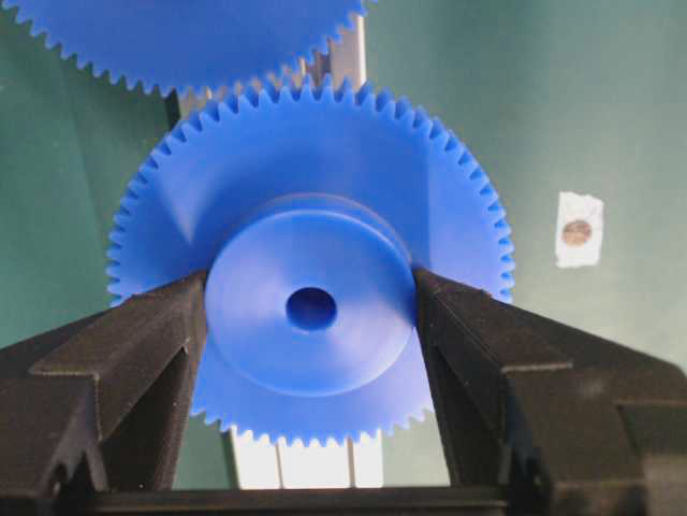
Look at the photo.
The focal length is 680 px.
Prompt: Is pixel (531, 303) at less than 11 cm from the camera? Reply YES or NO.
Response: NO

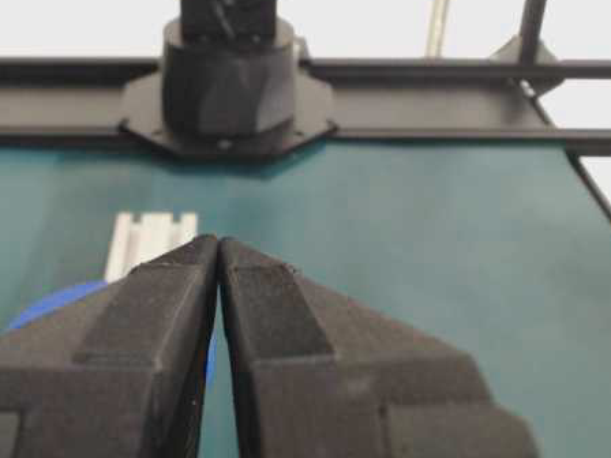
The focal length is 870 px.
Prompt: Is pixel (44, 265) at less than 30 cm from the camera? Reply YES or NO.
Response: NO

